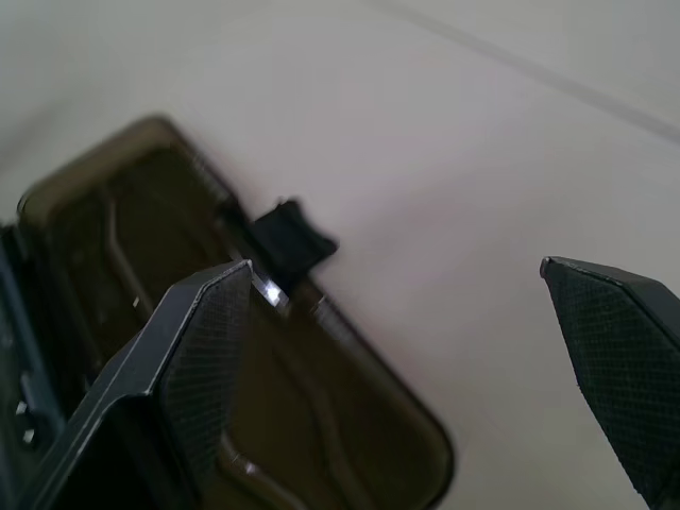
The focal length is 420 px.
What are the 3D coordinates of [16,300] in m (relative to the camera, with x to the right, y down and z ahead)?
(-0.135, 0.019, 0.175)

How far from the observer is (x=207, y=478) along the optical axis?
0.070 metres

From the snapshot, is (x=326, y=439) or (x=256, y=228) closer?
(x=326, y=439)

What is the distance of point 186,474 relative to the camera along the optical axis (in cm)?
6.3

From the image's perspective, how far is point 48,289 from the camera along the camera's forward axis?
0.587ft

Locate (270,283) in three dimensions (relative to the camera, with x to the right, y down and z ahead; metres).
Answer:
(-0.025, 0.011, 0.161)

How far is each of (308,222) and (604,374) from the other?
11.9cm

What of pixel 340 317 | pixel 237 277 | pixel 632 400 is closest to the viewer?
pixel 632 400

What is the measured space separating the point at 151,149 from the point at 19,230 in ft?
0.242

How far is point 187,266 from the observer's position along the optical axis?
0.569ft

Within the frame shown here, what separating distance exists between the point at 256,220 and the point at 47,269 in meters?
0.099

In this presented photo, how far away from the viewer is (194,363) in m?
0.067

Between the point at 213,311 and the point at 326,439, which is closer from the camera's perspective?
the point at 213,311

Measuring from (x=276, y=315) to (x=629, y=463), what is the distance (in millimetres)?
110

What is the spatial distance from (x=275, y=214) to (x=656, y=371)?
0.456 feet

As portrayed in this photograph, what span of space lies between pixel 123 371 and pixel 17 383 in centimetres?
13.0

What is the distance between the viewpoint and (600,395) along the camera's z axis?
3.12 inches

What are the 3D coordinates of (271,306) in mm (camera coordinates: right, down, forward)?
(-23, 19, 155)

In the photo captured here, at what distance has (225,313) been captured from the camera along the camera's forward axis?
8.4 centimetres

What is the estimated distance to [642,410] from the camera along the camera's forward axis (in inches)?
2.66

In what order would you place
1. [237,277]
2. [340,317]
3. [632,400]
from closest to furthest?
1. [632,400]
2. [237,277]
3. [340,317]

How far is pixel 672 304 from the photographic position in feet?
0.227

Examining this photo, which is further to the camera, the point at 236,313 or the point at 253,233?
the point at 253,233
